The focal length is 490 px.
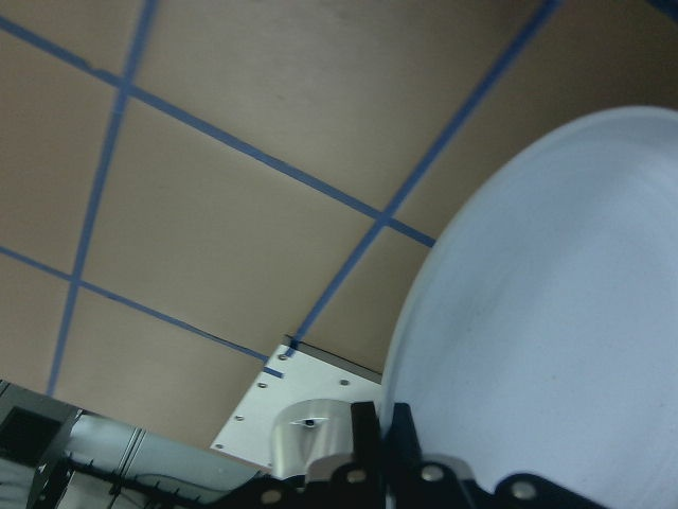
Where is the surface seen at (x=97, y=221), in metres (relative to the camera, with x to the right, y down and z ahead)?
(-0.241, -0.035, 0.485)

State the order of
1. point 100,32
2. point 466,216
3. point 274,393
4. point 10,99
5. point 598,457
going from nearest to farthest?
point 466,216 → point 598,457 → point 100,32 → point 10,99 → point 274,393

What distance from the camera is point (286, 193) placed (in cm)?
44.2

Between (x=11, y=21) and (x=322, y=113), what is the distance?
9.76 inches

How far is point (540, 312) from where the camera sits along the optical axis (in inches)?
8.25

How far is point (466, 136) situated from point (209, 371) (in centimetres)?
42.3

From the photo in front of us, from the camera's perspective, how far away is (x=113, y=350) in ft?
1.999

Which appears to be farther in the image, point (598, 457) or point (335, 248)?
point (335, 248)

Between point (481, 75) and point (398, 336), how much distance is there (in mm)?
258

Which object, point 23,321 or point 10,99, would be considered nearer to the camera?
point 10,99

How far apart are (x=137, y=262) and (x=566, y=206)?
17.31 inches

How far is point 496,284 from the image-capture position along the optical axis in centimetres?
19.5

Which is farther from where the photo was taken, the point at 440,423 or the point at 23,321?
the point at 23,321

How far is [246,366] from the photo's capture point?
60.0cm

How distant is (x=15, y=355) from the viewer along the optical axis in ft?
2.112

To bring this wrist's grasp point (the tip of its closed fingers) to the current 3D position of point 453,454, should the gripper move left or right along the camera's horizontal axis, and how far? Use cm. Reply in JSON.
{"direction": "right", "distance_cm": 3.4}

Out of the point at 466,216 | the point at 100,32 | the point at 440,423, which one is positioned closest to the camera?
the point at 466,216

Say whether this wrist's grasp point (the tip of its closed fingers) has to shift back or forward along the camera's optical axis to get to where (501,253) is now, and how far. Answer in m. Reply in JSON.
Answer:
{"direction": "forward", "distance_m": 0.029}

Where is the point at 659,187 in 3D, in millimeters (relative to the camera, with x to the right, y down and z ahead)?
(127, -28, 196)

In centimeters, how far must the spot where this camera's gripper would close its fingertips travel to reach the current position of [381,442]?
2.9

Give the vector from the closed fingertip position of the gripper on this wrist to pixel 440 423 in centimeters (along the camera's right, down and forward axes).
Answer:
(2.7, 0.9, 3.7)

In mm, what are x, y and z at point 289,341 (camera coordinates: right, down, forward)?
(-58, 95, 549)

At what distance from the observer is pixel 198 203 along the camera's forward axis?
45.8 cm

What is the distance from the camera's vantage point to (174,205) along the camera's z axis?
18.19 inches

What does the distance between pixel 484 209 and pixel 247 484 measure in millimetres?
118

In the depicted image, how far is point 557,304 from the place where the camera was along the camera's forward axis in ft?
0.691

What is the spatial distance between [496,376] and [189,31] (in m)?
0.321
